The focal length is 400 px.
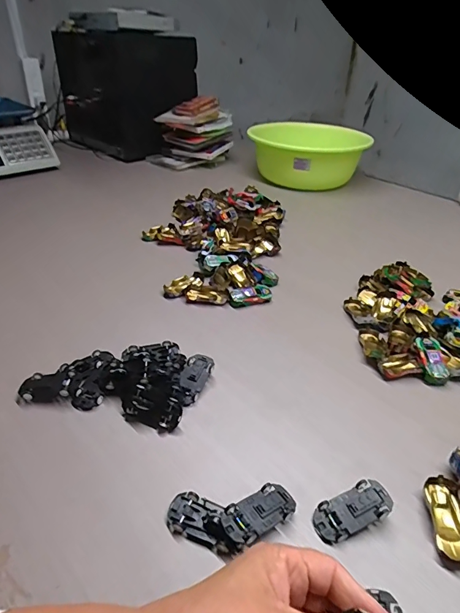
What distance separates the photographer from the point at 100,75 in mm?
1073

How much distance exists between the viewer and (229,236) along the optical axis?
0.727 meters

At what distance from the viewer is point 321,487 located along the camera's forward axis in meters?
0.365

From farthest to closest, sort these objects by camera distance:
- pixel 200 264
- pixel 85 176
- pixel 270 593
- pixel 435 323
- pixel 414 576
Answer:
pixel 85 176, pixel 200 264, pixel 435 323, pixel 414 576, pixel 270 593

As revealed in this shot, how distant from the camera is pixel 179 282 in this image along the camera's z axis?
62.3cm

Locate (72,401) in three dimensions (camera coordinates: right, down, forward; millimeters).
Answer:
(-168, 102, 429)

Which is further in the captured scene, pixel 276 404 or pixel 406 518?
pixel 276 404

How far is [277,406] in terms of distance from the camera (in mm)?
448

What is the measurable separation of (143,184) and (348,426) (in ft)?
3.242

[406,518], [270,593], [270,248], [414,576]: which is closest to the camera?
[270,593]

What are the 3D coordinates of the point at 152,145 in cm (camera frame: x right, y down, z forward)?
(-23.3, -48.4, 121.1)

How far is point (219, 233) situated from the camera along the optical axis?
72.3 centimetres

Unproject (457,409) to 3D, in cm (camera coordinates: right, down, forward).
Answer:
(25.4, 11.5, 44.8)

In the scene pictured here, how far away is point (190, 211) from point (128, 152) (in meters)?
0.468

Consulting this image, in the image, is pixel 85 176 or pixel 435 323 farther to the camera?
pixel 85 176

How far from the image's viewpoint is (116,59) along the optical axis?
104.3 cm

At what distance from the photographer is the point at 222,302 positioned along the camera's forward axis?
59.1cm

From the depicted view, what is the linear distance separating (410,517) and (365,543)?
0.048 m

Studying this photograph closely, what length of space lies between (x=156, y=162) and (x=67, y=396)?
2.977 feet

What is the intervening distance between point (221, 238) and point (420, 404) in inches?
16.58

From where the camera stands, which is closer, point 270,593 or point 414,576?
point 270,593

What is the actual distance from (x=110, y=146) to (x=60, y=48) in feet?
0.906

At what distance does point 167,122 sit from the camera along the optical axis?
3.512 ft
